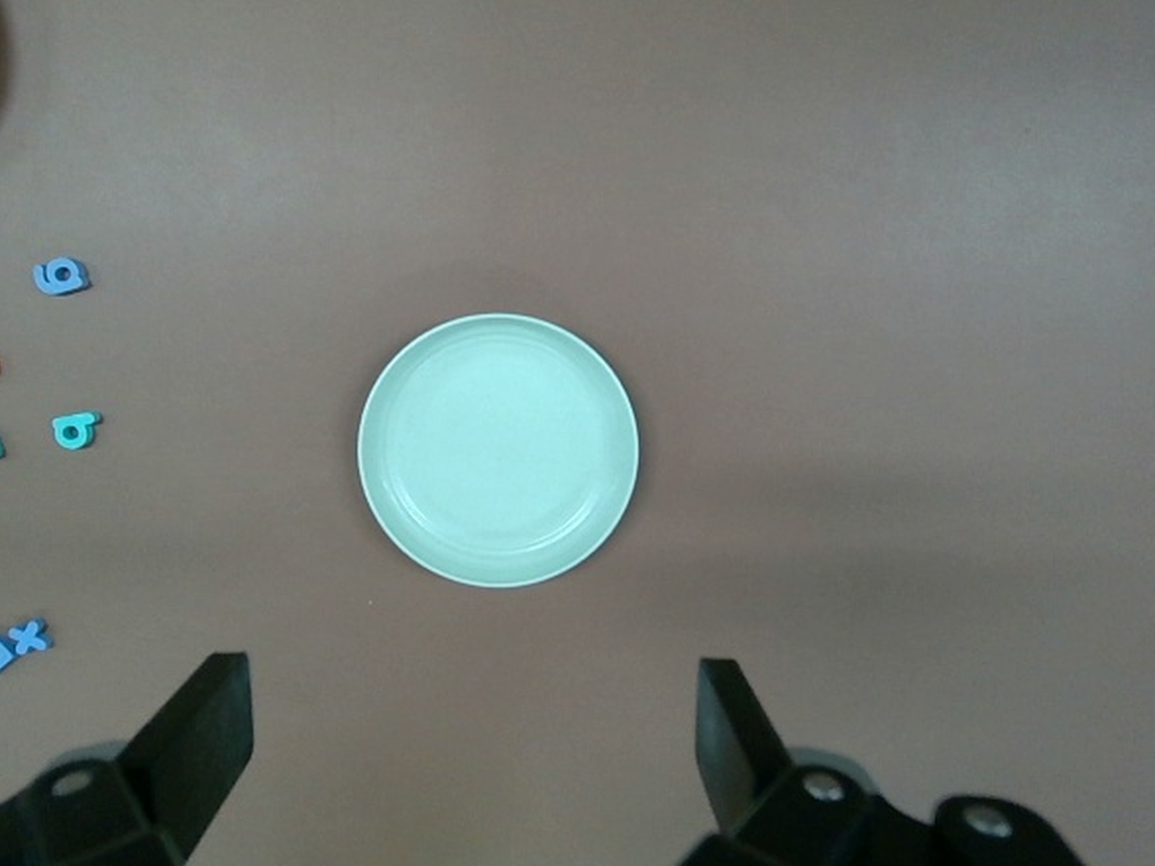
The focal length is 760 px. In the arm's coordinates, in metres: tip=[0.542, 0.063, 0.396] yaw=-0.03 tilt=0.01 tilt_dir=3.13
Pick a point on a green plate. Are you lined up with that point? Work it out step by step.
Green plate: pixel (497, 448)
Where the gripper would land: (519, 416)
Error right in the picture ≈ -0.016 m
Error up in the picture ≈ -0.023 m
Picture right, in the arm's axes = (cos(yaw), sin(yaw)) = (cos(-0.03), sin(-0.03)) = (1.000, -0.030)
Picture up, in the arm's axes = (-sin(yaw), cos(yaw)) = (0.030, 1.000)
Move = error right * picture right + error up * picture up = -0.016 * (1.000, -0.030) + (-0.023) * (0.030, 1.000) = (-0.017, -0.023) m
Target = tip + move = (0.542, 0.063) + (-0.017, -0.023) = (0.525, 0.040) m
Length of the move = sqrt((-0.017)^2 + (-0.023)^2) = 0.029 m
Lined up (within 0.02 m)? 0.029 >= 0.02, so no
